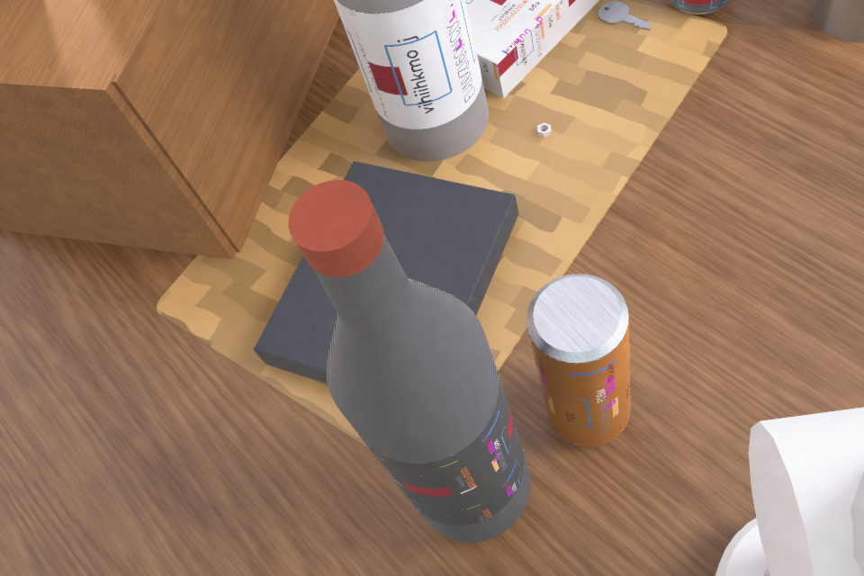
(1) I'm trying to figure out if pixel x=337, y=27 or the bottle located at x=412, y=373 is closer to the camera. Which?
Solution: The bottle located at x=412, y=373
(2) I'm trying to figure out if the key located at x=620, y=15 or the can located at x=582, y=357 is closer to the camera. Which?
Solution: The can
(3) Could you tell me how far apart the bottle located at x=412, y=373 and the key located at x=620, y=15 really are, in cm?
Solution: ~48.5 centimetres
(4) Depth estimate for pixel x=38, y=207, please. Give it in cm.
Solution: ~68.9 centimetres
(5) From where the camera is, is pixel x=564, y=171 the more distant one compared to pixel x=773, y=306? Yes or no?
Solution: Yes
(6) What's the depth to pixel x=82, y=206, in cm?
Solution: ~66.6 centimetres
